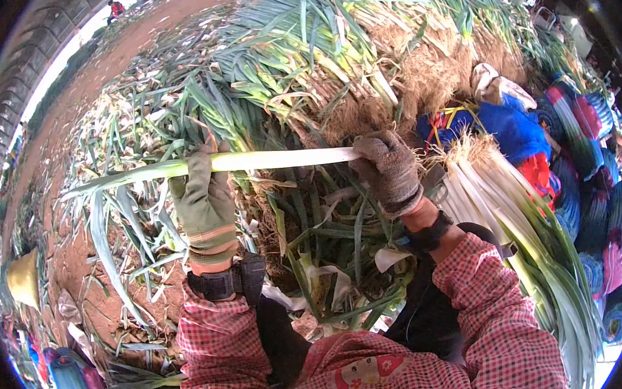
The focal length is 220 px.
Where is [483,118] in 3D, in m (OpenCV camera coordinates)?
(0.727, -0.330, 0.694)

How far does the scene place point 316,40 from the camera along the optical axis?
0.709m

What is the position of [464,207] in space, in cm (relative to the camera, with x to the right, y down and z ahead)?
(38.7, 2.9, 46.5)

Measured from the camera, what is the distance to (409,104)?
819 millimetres

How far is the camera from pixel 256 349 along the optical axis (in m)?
0.253

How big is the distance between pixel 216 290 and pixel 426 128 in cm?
97.1

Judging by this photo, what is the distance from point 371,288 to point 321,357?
0.300 meters

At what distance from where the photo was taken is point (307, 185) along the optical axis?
2.533 feet

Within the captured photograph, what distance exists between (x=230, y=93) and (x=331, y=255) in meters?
0.836

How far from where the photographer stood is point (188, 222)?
0.227 meters

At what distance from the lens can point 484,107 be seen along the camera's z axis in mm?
713

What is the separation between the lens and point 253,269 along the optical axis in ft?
0.865

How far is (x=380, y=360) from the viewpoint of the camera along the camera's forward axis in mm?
258

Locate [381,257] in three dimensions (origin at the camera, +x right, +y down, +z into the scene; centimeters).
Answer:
(19.6, 17.5, 58.3)

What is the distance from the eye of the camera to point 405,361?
0.236m
